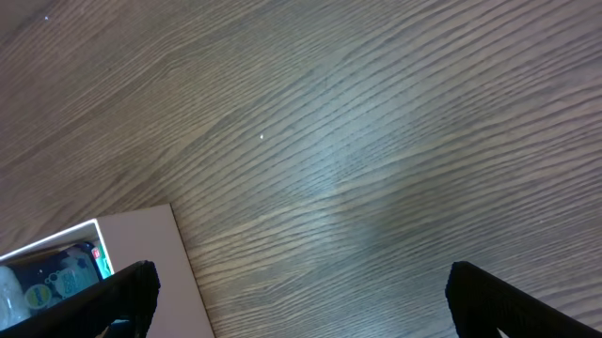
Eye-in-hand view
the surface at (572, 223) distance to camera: 26.7 centimetres
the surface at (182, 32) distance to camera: 35.7 centimetres
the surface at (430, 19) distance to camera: 29.2 centimetres
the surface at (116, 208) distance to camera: 38.2 centimetres
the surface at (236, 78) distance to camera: 34.1 centimetres
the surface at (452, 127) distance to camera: 28.8 centimetres
